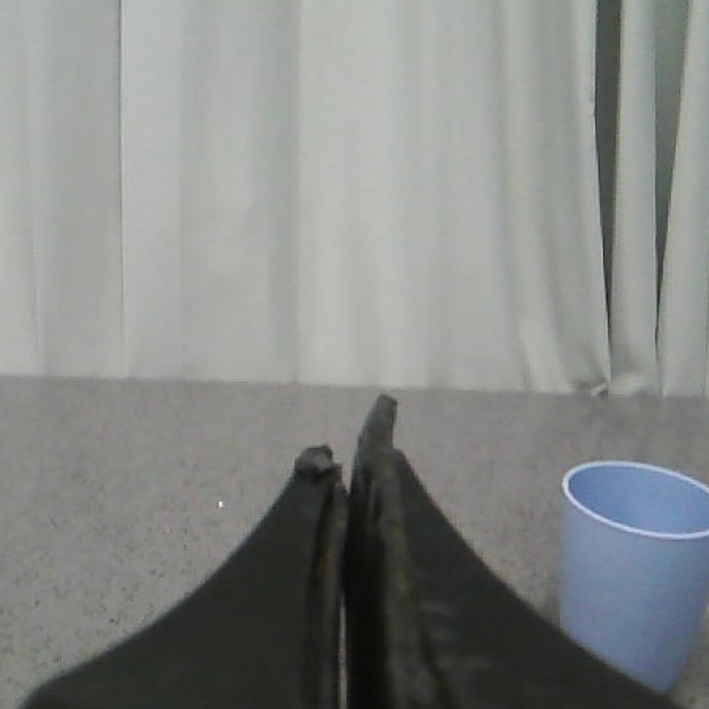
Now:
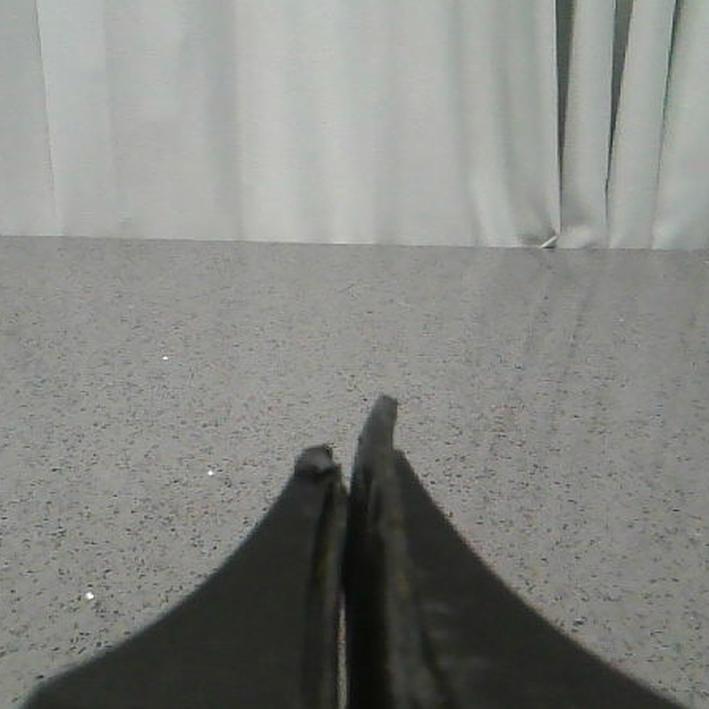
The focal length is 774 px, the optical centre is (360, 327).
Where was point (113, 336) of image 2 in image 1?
[171, 479]
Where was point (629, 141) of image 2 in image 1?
[676, 291]
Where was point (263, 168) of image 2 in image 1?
[319, 315]
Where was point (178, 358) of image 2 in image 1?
[232, 503]
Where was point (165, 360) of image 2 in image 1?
[220, 505]
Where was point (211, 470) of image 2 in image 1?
hidden
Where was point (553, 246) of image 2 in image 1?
[604, 392]
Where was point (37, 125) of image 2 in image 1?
[113, 276]
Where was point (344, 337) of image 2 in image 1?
hidden
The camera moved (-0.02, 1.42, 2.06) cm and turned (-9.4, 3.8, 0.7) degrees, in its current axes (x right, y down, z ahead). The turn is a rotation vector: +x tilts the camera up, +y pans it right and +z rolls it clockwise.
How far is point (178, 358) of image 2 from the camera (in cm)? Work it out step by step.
In image 1: (232, 503)
Lens distortion: small
With the camera's turn undone = (232, 503) rotated by (9.4, -3.8, -0.7) degrees = (184, 376)
Disparity in y = 376 − 358 = 18 px
Pixels from centre = 376 − 327 = 49 px
Depth = (focal length × move down − pixels from centre × move ahead) / disparity = (774 × 1.42 − 49 × 2.06) / 18 = (1099.08 − 100.94) / 18 = 998.14 / 18 = 55.5 cm
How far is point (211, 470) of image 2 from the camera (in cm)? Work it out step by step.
In image 1: hidden, so can't triangulate
Estimated depth ≈ 44.1 cm
